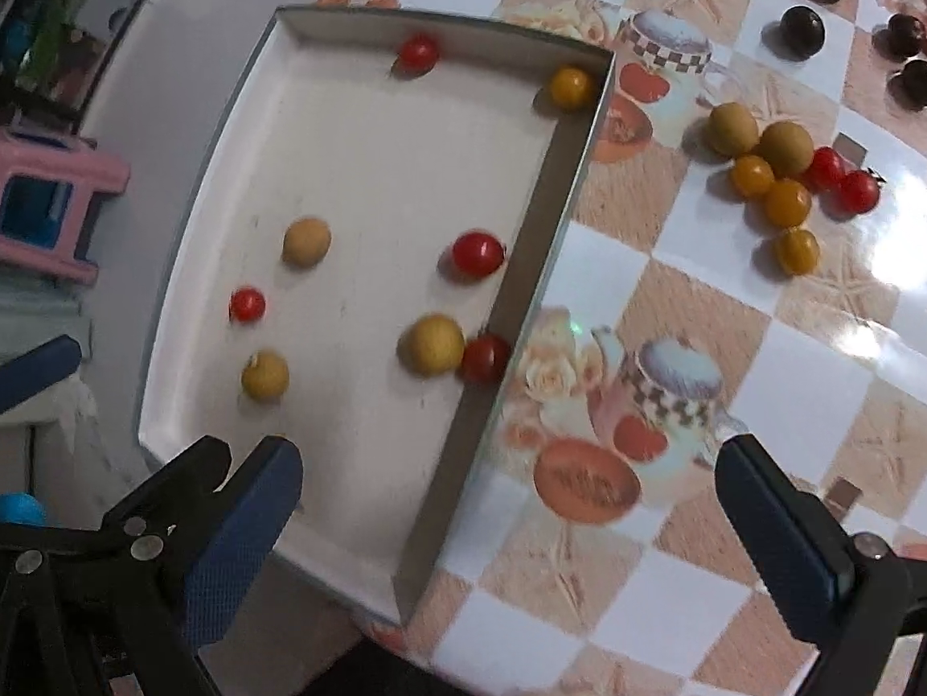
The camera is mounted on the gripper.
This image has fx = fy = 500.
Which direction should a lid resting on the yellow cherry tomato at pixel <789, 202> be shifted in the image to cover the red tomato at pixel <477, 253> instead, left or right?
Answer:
left
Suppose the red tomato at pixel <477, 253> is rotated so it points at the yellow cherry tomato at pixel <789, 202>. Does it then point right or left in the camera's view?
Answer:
right
